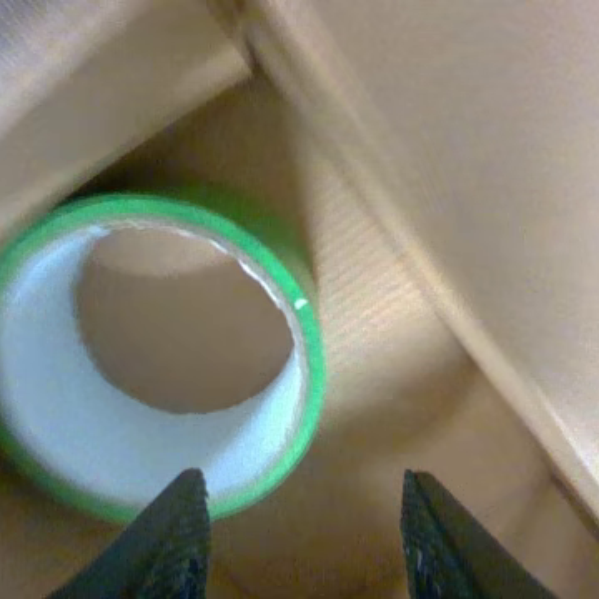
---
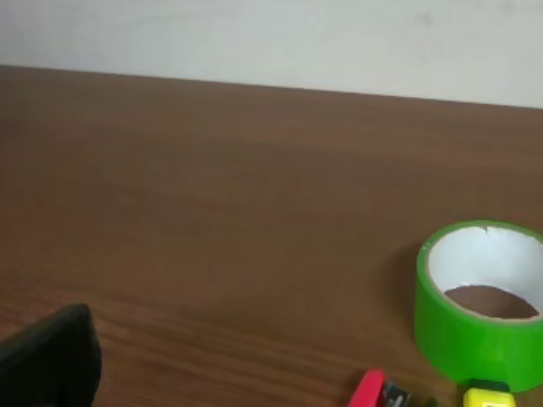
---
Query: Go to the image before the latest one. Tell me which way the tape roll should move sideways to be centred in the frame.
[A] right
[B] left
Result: [A]
